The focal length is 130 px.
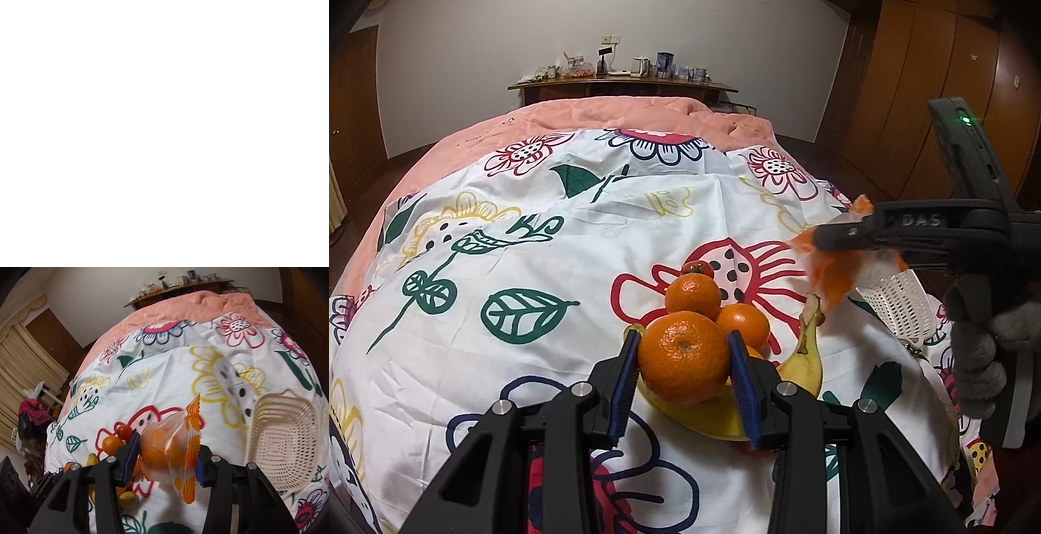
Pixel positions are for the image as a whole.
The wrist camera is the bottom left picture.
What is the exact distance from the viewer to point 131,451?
89mm

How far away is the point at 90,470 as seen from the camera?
6.6 cm

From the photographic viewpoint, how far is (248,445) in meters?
0.152

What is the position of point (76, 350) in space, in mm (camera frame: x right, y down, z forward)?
(-2590, -1543, 2858)

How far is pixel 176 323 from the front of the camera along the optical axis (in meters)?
0.361

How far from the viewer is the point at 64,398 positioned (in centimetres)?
215.2

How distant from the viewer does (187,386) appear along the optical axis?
0.207 meters

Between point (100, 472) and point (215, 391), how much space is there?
0.608ft

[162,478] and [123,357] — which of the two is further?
[123,357]

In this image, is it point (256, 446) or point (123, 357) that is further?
point (123, 357)

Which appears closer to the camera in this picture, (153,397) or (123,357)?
(153,397)

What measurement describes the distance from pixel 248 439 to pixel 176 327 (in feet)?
1.218

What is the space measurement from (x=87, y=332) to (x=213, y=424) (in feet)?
12.819

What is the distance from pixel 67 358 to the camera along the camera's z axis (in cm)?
258.8

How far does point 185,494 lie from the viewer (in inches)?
2.67

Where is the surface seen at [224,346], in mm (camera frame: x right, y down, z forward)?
(182, -166, 317)

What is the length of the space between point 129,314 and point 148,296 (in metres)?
0.891
